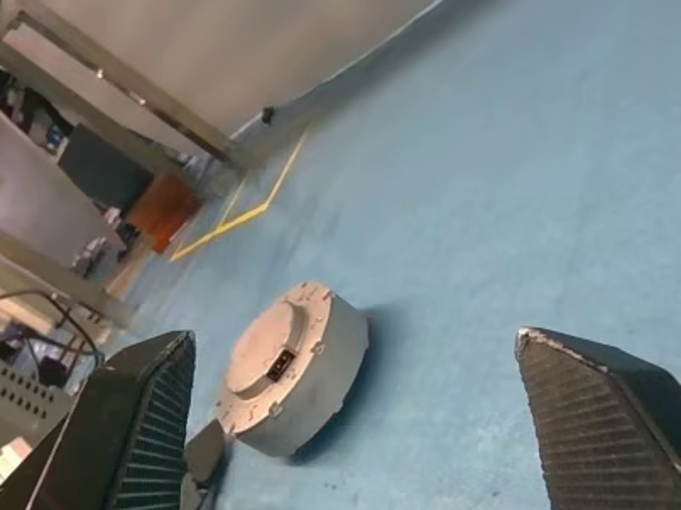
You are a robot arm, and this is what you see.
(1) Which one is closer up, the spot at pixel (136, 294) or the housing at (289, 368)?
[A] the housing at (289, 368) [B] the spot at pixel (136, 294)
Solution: A
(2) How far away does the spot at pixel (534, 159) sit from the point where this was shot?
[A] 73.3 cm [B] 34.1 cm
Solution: B
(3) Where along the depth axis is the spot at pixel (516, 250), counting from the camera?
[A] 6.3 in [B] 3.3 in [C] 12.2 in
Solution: C
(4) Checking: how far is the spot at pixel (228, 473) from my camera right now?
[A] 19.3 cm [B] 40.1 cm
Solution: B
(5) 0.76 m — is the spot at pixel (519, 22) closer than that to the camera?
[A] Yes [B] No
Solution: A
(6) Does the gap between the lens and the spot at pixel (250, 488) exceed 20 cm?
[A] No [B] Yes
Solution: B
